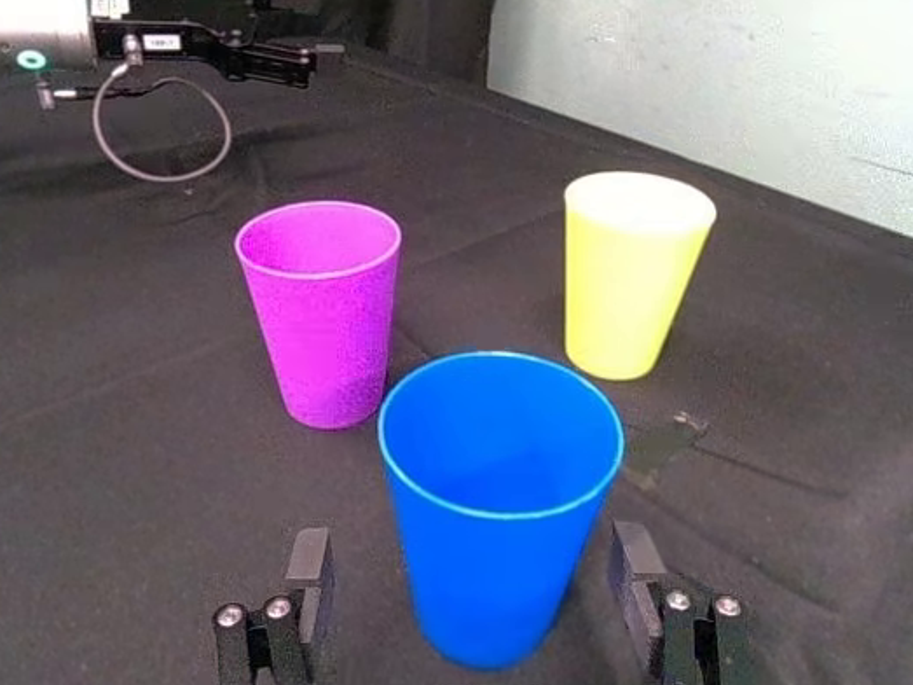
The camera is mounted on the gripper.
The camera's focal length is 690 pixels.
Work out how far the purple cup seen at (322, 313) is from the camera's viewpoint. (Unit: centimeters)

Looking through the camera, the purple cup seen at (322, 313) is about 25.2 centimeters away.

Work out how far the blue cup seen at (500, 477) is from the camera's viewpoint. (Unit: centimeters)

Looking through the camera, the blue cup seen at (500, 477) is about 23.0 centimeters away.

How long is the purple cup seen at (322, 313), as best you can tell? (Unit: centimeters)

The estimated length of the purple cup seen at (322, 313) is 9.6 centimeters.

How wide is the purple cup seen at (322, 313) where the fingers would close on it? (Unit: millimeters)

The breadth of the purple cup seen at (322, 313) is about 55 millimeters.

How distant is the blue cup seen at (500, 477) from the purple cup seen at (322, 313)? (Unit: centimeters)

As the crow flies, the purple cup seen at (322, 313) to the blue cup seen at (500, 477) is 8.7 centimeters.

